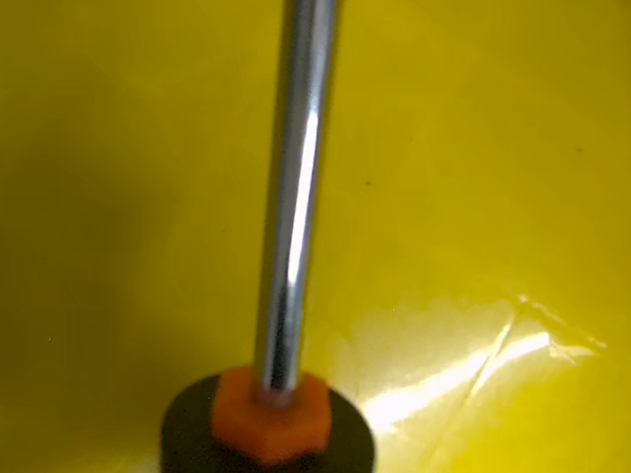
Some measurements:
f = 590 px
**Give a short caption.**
A screwdriver with a metal shaft in front of a shiny yellow surface.

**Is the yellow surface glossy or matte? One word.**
Glossy

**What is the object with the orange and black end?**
It looks like a screwdriver.

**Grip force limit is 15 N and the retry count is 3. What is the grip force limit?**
15 N

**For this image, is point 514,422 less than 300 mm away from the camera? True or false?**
true

